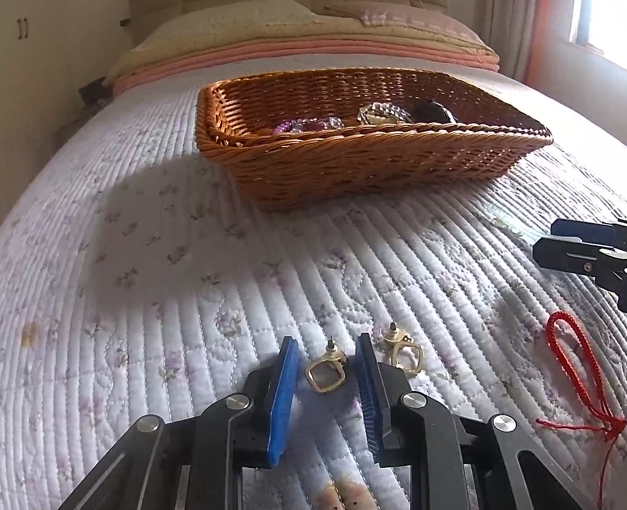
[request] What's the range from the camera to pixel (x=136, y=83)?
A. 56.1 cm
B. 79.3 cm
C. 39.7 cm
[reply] B
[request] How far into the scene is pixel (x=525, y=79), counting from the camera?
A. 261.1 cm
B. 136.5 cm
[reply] B
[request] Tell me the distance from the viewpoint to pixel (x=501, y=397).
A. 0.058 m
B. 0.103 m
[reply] B
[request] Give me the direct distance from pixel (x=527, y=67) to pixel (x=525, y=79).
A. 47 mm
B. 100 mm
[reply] B
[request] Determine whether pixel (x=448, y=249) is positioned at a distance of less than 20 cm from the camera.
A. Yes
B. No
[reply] A
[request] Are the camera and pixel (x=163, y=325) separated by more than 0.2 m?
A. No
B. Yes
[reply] A
